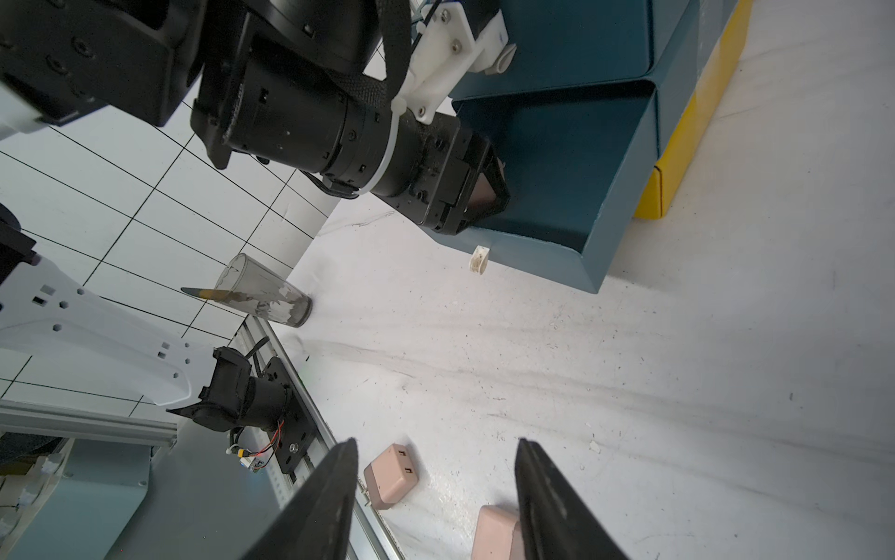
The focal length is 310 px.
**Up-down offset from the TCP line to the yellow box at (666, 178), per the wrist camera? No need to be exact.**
up by 40 mm

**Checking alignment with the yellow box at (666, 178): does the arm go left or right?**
right

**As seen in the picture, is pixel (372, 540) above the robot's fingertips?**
no

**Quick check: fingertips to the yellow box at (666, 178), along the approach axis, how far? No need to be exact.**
219 mm

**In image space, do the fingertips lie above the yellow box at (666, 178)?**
no

